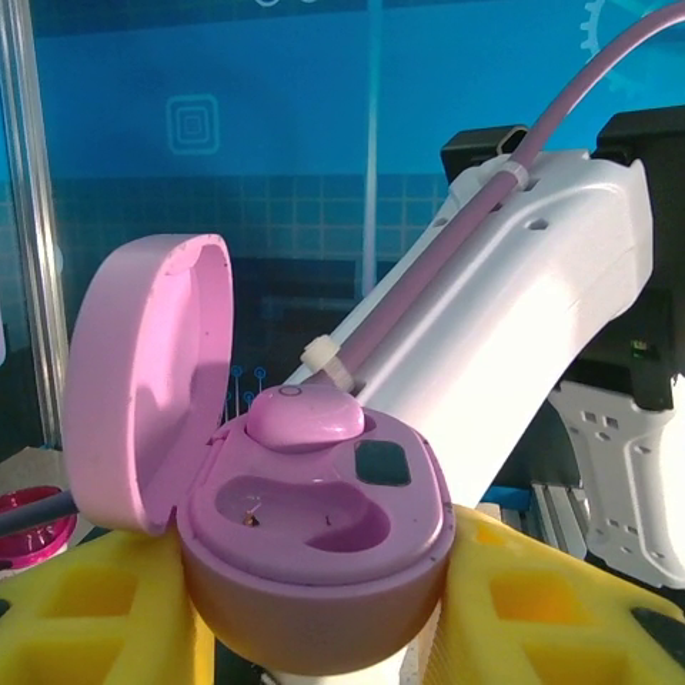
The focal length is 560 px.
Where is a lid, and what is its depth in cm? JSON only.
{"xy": [116, 477], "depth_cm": 6.3}
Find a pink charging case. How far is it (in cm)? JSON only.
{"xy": [310, 510], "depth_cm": 7.8}
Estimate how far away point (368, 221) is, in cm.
72.6
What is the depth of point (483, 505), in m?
0.69
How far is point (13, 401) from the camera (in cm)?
83.6
